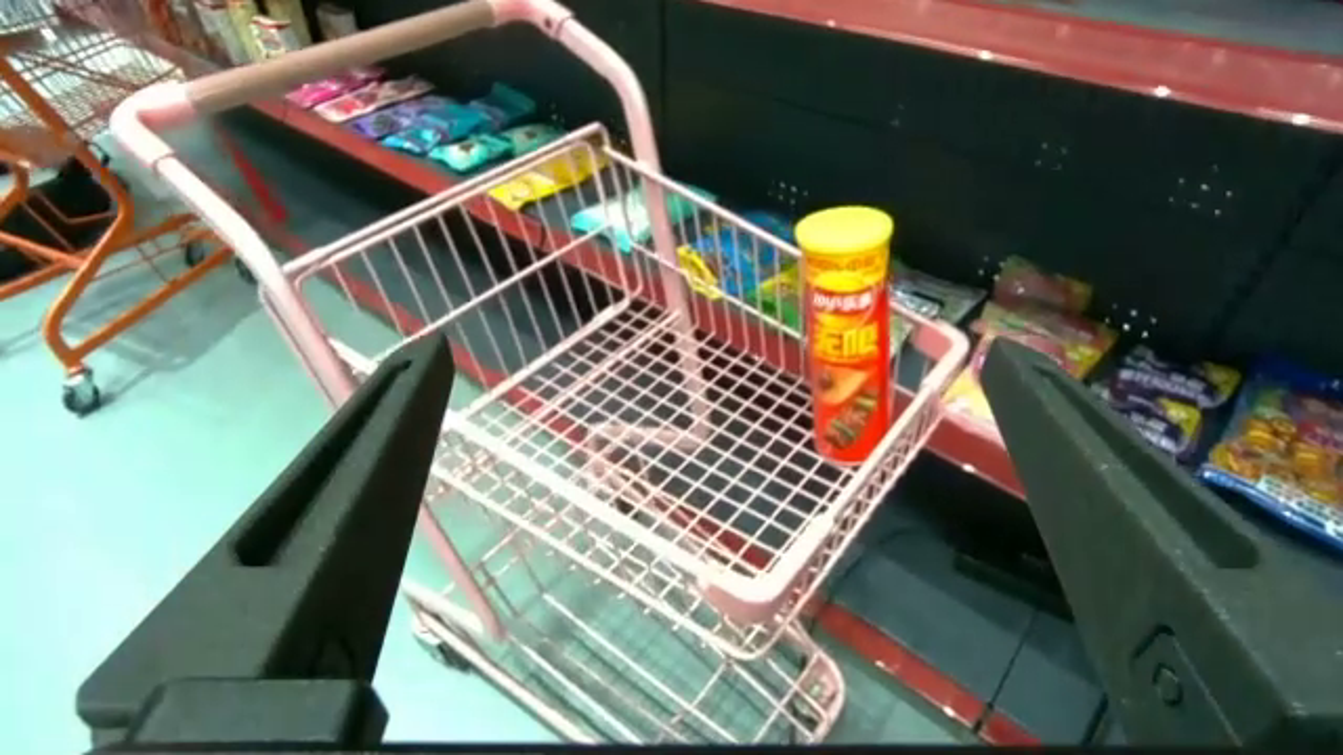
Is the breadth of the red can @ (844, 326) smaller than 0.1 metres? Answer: Yes
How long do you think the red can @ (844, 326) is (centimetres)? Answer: About 21.5 centimetres
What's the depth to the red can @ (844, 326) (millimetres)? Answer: About 515 millimetres
